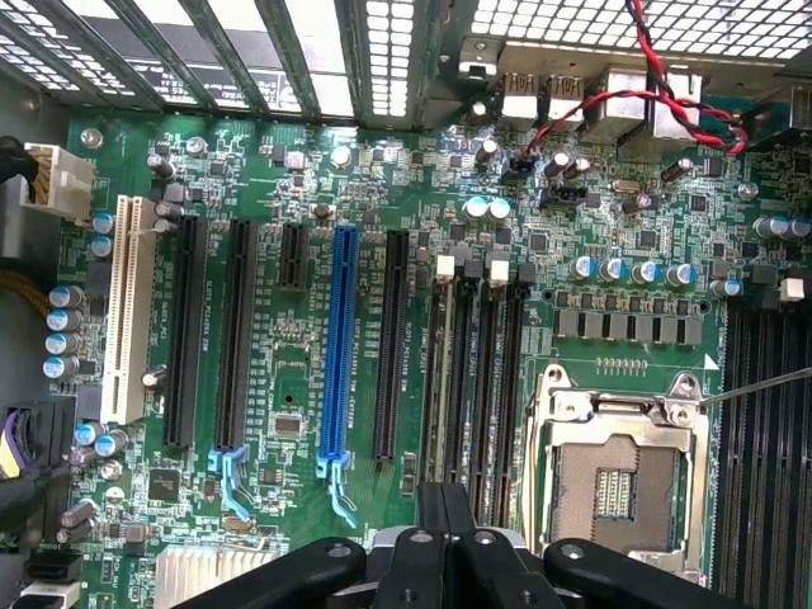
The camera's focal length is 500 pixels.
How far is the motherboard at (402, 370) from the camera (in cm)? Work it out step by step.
Real span ≈ 27.1 cm
Edges: (51, 358), (721, 382)
Span in pixels = √((721 − 51)² + (382 − 358)²) = 670 px
Distance from the camera = focal length × real span / span in pixels = 500 × 27.1 / 670 = 20.2 cm
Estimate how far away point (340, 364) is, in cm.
19.5
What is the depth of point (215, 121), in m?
0.20
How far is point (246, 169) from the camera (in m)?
0.20
